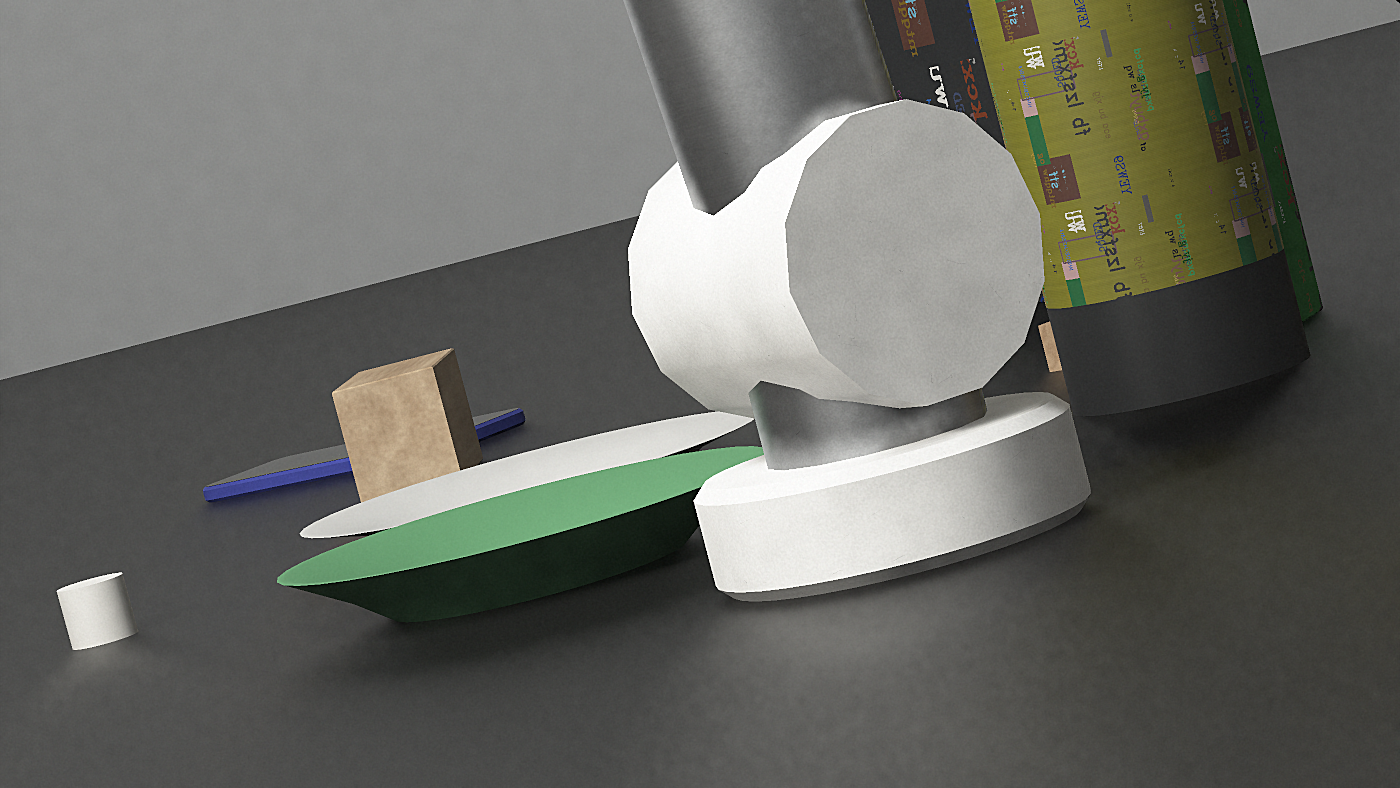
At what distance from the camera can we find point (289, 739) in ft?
4.097

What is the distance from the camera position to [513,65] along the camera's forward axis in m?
4.256

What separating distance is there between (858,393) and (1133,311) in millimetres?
281

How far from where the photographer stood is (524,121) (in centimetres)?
426.1

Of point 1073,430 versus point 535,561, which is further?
point 535,561

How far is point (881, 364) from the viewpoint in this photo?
49.24 inches

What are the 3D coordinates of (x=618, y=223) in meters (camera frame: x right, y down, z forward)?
(-0.080, -0.167, 4.204)

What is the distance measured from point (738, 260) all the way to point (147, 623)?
47.9 centimetres

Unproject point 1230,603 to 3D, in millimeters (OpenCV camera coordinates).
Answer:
(131, 52, 1059)

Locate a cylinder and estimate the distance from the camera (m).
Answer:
(97,611), 1.631 m

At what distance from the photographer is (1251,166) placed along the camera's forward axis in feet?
4.997

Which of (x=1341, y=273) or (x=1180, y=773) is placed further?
(x=1341, y=273)

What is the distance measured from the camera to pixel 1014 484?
1.259 meters

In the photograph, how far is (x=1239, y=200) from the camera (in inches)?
59.63

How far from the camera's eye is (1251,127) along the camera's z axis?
60.28 inches

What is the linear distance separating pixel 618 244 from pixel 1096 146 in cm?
227.4

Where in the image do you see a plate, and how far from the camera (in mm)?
(516, 523), 1545 mm

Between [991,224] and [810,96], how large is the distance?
66 mm

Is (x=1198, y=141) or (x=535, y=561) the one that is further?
(x=1198, y=141)
